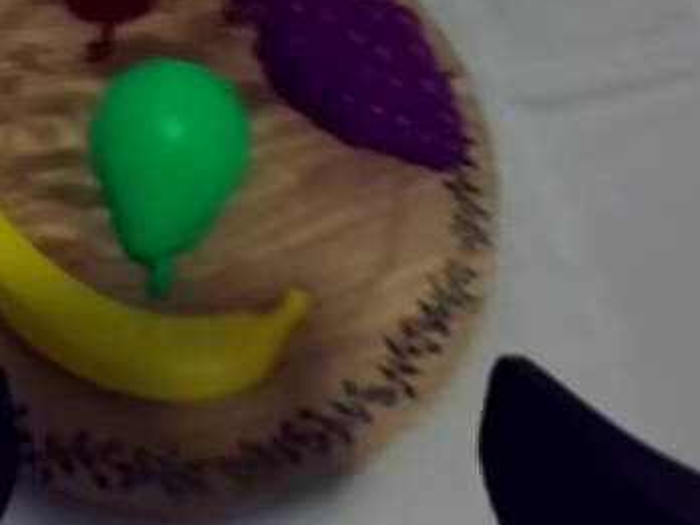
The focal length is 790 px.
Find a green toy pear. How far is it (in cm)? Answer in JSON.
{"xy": [169, 121], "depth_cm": 29.3}
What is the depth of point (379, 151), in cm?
36.1
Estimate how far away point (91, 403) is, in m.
0.298
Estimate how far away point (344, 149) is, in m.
0.365
